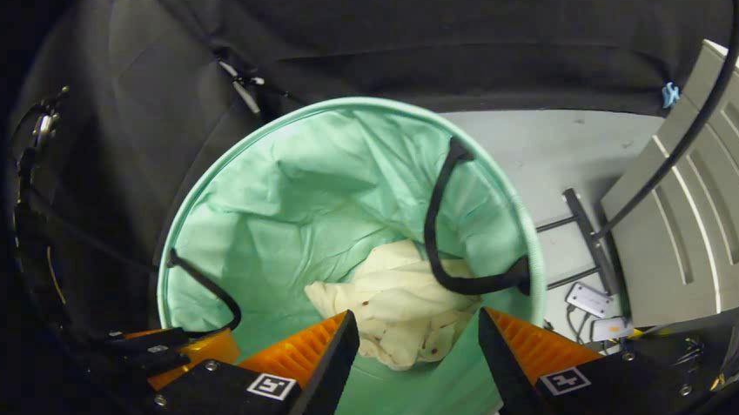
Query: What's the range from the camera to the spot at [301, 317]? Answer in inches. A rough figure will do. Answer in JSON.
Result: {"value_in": 17}
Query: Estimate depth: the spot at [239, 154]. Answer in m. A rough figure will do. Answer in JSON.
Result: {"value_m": 0.31}
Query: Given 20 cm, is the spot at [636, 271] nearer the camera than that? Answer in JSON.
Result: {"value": false}
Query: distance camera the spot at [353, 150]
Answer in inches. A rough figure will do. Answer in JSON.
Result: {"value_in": 12}
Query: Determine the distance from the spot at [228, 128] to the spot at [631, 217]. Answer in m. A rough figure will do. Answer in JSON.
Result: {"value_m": 1.09}
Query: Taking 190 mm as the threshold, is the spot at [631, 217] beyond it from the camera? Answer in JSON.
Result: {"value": true}
